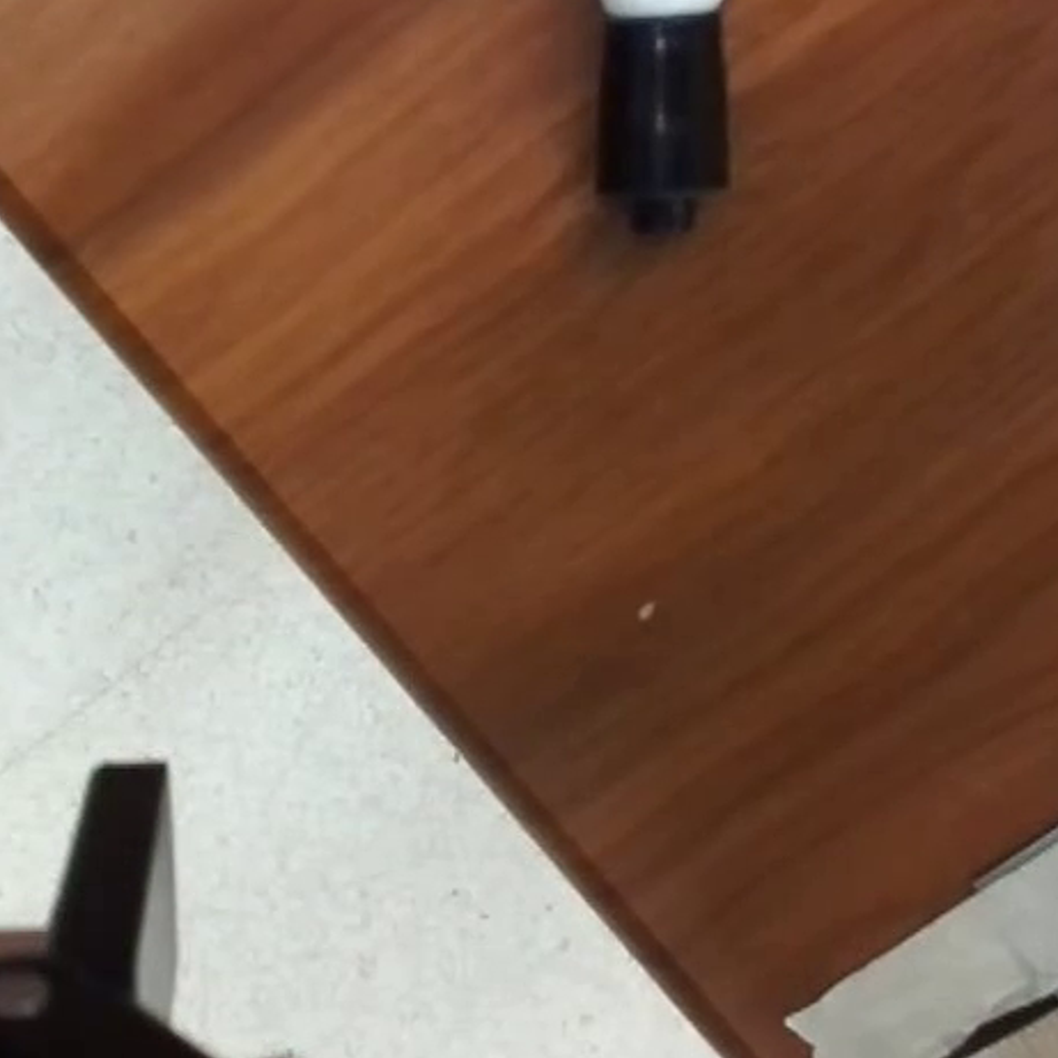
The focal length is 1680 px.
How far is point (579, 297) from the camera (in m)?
0.240
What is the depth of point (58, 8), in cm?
22.7
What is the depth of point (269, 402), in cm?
24.6
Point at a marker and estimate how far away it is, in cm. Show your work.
Location: (643, 154)
Endpoints: (607, 14), (719, 12)
Span in the image = √((719 - 607)² + (14 - 12)²) = 112 px
True span ≈ 1.4 cm
Distance from the camera = focal length × true span / span in the image = 1680 × 1.4 / 112 = 21.0 cm
